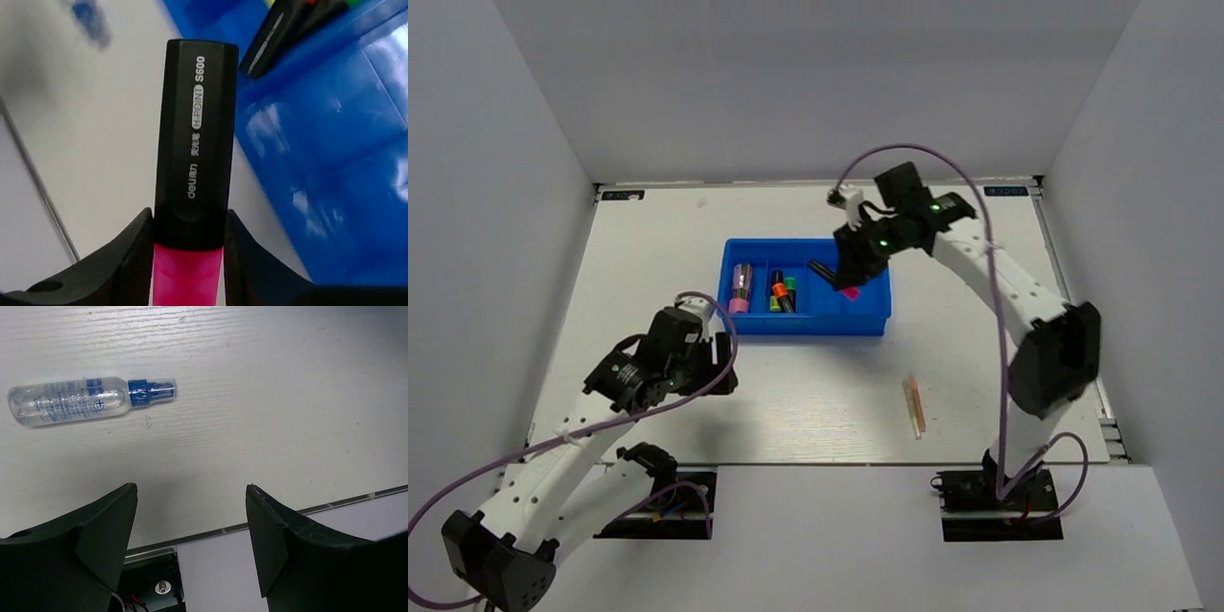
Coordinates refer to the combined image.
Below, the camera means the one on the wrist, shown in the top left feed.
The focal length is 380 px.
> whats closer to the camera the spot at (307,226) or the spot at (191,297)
The spot at (191,297)
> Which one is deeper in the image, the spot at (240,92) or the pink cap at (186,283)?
The spot at (240,92)
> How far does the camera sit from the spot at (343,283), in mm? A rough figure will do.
299 mm
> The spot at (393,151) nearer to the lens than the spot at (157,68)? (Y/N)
Y
